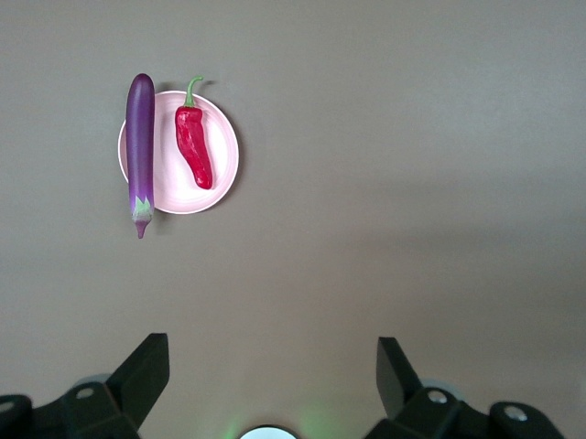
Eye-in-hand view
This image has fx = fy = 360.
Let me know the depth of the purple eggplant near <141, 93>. 51.9 cm
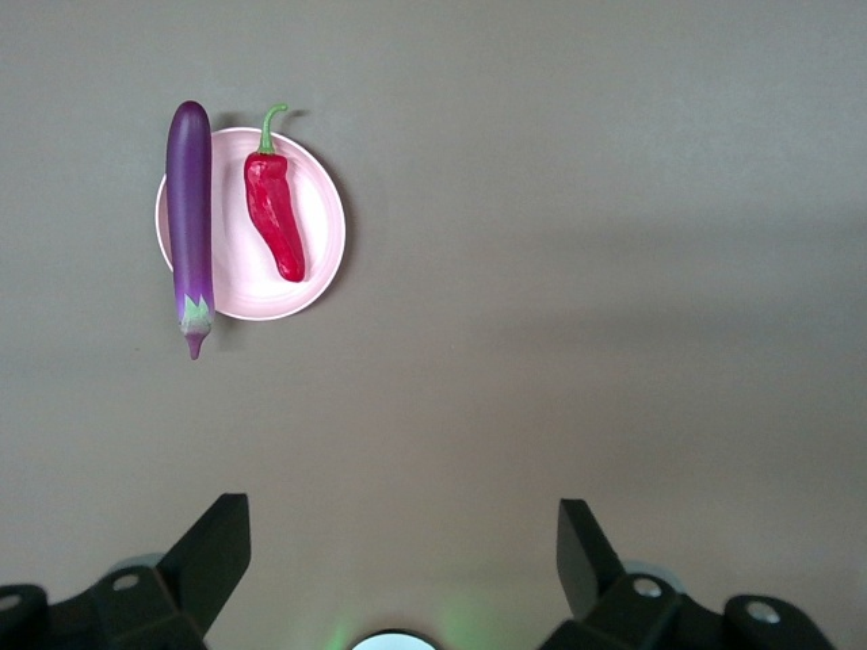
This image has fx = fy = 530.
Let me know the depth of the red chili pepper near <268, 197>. 52.1 cm
